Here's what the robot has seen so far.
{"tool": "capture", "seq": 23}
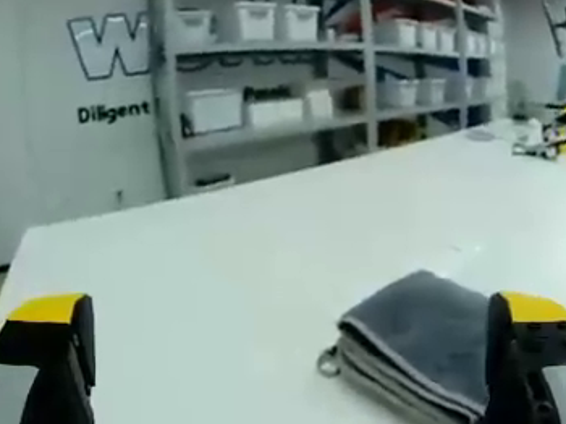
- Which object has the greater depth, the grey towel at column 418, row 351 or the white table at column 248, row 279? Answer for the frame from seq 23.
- the white table
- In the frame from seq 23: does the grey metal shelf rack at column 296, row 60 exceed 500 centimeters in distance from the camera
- no
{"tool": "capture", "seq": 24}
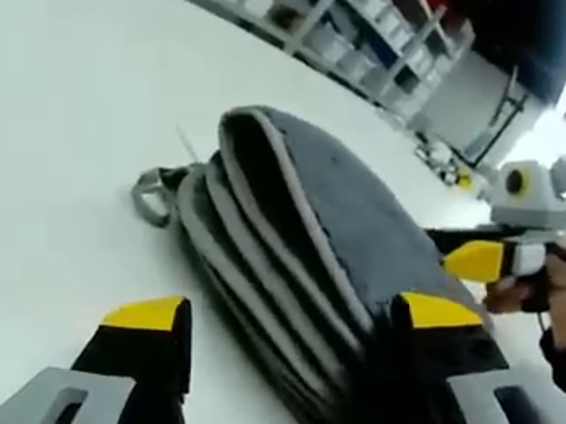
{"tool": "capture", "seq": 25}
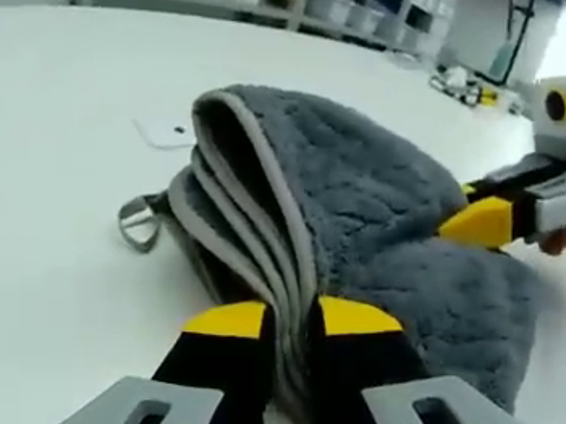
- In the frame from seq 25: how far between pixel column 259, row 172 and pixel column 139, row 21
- 65 centimeters
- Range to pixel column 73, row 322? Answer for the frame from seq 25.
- 12 centimeters
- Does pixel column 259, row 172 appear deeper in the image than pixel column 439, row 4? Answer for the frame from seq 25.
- no
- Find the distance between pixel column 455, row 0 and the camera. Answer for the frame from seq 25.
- 409 centimeters
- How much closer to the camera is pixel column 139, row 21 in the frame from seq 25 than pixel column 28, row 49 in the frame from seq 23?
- 107 centimeters
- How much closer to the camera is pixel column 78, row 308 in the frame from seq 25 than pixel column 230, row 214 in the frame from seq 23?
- 64 centimeters
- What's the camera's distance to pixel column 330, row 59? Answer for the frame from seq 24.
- 295 centimeters
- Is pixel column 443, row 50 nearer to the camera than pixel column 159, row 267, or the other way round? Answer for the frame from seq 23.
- pixel column 159, row 267
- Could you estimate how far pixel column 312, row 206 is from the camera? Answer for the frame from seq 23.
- 78 centimeters
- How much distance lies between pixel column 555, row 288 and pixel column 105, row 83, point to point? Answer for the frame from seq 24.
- 45 centimeters
